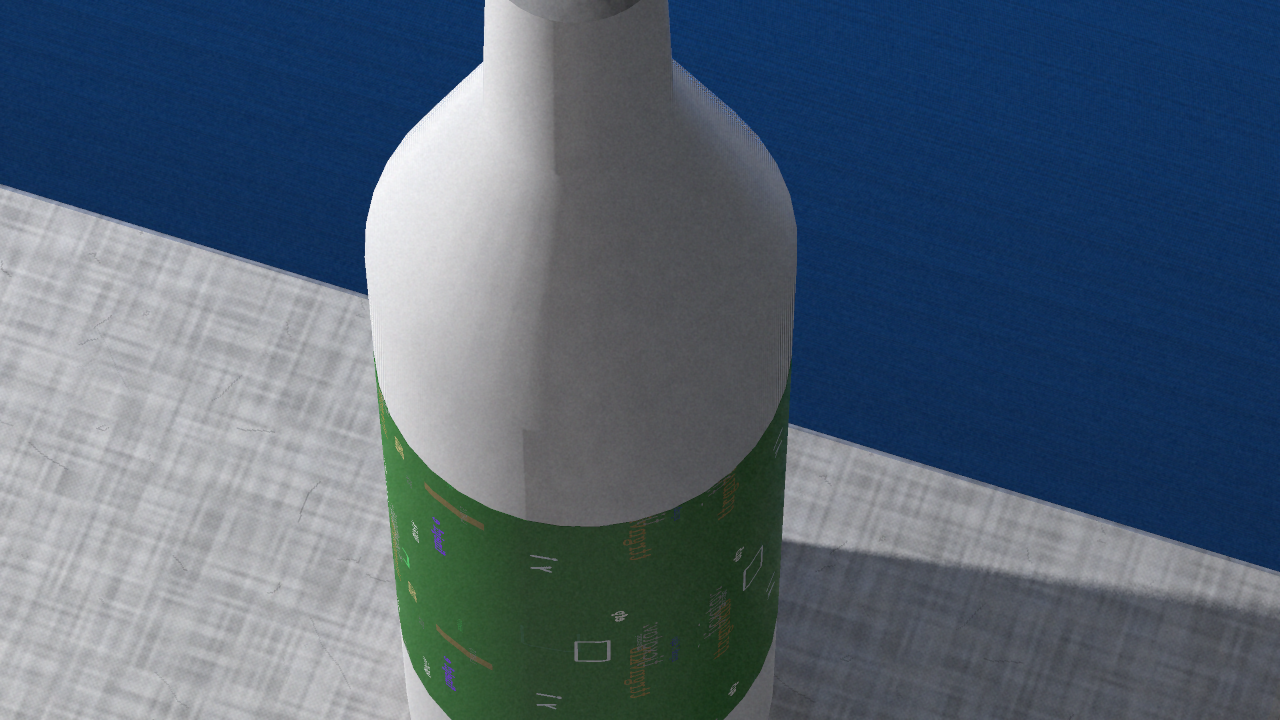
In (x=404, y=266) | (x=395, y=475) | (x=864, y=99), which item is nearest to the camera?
(x=404, y=266)

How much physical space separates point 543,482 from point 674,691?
100mm

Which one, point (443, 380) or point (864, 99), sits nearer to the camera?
point (443, 380)

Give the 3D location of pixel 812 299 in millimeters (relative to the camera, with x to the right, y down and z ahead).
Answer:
(60, -21, 1801)

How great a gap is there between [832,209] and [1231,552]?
22.4 centimetres

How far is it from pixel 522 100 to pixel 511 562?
128 mm

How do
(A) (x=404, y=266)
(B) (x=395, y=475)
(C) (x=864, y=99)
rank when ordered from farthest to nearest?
1. (C) (x=864, y=99)
2. (B) (x=395, y=475)
3. (A) (x=404, y=266)

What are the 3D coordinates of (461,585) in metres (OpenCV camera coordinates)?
(-0.033, 0.042, 0.964)

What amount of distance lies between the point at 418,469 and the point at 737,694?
0.379 feet

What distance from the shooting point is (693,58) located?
168.6 centimetres

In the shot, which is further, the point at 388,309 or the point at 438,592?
the point at 438,592

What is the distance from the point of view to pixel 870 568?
108.7cm

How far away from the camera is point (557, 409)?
2.919 ft

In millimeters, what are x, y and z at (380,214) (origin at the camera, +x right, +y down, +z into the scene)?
(-45, -25, 906)

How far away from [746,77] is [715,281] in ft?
2.638

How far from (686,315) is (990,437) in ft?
3.181

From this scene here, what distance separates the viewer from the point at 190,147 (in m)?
1.858

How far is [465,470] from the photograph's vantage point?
3.014 feet

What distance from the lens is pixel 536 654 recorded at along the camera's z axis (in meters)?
0.976

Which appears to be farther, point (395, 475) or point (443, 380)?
point (395, 475)

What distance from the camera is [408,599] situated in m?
1.003

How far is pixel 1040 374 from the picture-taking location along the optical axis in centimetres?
179.3

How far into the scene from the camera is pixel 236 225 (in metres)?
1.900
